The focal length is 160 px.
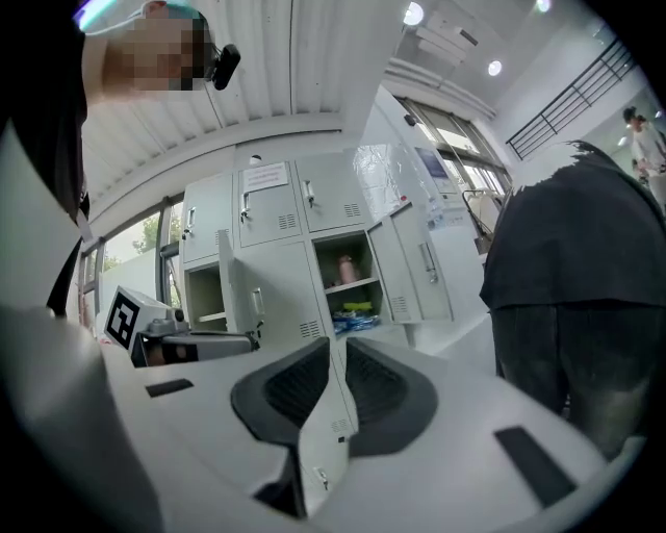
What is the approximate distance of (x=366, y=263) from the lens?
33.80 inches

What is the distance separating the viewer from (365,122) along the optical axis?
1299 mm

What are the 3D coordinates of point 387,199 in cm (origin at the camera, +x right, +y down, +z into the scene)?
(28.0, -34.7, 79.7)

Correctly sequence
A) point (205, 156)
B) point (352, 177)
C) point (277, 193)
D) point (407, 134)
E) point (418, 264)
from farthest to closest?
point (407, 134) → point (205, 156) → point (352, 177) → point (277, 193) → point (418, 264)

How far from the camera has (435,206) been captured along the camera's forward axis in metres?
0.752

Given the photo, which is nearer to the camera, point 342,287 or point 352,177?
point 342,287

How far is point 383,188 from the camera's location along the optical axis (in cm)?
81.0

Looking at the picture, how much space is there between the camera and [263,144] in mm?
1285

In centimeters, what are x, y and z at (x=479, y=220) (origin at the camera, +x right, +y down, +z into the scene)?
(164.2, -49.4, 140.2)

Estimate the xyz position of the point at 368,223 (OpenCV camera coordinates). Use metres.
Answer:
(0.149, -0.182, 0.695)

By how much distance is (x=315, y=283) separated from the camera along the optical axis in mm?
605

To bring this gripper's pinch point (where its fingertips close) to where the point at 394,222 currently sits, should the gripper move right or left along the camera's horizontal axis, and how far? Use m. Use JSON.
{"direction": "right", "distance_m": 0.229}

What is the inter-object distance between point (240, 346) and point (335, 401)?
59.3 centimetres

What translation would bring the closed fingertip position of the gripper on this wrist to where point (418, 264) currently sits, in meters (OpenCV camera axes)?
(0.290, -0.047, 0.395)

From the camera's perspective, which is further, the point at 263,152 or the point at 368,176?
the point at 263,152

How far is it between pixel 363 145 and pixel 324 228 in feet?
4.577

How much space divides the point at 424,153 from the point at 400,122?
25.66 inches

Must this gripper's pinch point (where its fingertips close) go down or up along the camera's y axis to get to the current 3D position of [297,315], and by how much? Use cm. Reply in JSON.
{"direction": "down", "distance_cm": 14.7}

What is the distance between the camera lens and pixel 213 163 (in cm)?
119.3

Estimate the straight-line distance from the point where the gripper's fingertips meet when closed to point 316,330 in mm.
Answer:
507

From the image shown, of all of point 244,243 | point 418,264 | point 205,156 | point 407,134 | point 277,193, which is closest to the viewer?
point 418,264

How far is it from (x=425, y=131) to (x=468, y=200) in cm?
178.2

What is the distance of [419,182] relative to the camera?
84.7 cm

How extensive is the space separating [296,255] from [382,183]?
24.75 inches

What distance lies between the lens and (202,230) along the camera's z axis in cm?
58.0

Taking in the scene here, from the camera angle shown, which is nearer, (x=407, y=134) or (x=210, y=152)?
(x=210, y=152)

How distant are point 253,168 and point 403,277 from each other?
871mm
